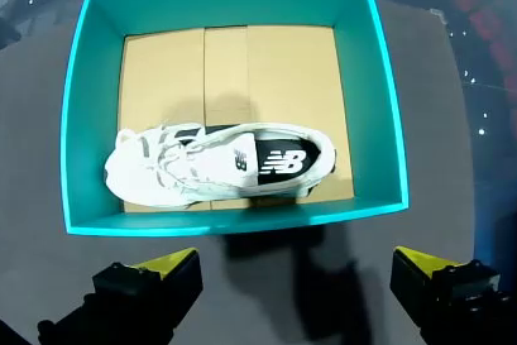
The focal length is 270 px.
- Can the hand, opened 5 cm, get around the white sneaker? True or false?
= false
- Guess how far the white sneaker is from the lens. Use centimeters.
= 27.1
